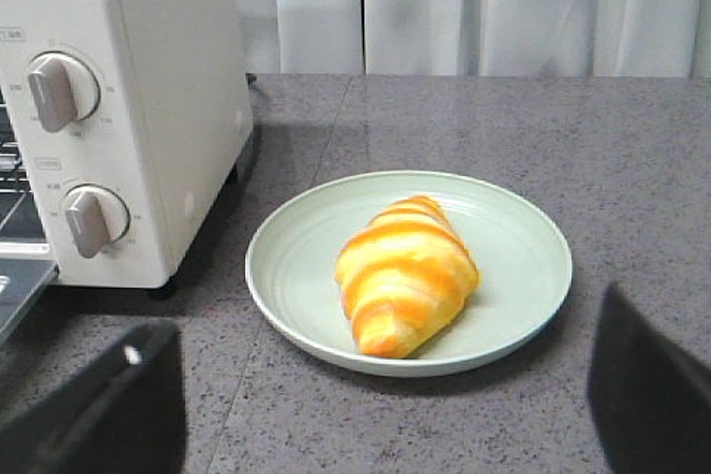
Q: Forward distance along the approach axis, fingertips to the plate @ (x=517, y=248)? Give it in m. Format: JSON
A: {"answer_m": 0.321}
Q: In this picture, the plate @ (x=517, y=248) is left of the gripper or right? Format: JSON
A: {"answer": "right"}
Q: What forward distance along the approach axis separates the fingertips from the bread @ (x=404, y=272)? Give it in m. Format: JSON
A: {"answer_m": 0.250}
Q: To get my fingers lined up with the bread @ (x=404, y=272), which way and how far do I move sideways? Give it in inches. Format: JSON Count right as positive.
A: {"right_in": 0.6}
